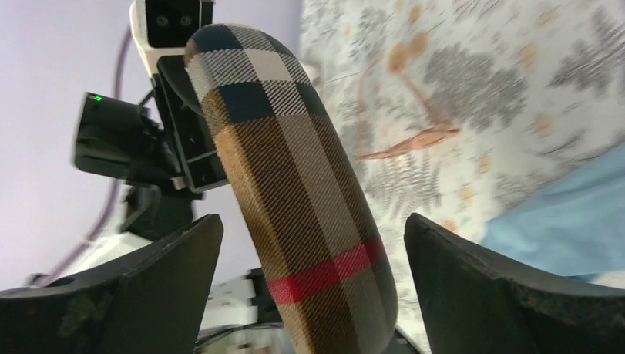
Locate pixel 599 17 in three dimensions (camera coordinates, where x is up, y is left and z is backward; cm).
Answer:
(10.6, -19.0, -21.8)

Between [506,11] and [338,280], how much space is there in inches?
11.41

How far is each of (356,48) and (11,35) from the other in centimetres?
60.3

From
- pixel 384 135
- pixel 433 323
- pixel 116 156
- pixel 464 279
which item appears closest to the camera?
pixel 464 279

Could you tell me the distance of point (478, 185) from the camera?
12.10 inches

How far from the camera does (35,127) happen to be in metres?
0.63

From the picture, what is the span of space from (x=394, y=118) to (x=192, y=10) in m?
0.26

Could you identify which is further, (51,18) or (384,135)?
(51,18)

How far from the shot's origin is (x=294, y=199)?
10.7 cm

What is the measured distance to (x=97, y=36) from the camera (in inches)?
24.93

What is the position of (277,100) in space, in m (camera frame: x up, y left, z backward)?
(0.026, 0.012, -0.115)

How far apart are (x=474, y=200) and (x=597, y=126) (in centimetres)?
11.5

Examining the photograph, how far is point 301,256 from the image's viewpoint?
105 millimetres

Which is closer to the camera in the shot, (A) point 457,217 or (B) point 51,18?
(A) point 457,217

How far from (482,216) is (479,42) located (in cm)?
16.0

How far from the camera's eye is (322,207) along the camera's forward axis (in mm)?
109

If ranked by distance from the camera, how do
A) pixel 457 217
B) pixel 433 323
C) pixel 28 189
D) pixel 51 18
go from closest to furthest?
1. pixel 433 323
2. pixel 457 217
3. pixel 51 18
4. pixel 28 189

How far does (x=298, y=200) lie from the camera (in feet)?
0.35

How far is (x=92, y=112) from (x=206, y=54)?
8.82 inches

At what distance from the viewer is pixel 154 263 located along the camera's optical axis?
89 millimetres

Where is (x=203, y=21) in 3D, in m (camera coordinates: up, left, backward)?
(0.126, 0.088, -0.271)

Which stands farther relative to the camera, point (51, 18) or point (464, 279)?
point (51, 18)

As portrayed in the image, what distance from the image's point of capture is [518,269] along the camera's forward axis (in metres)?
0.08
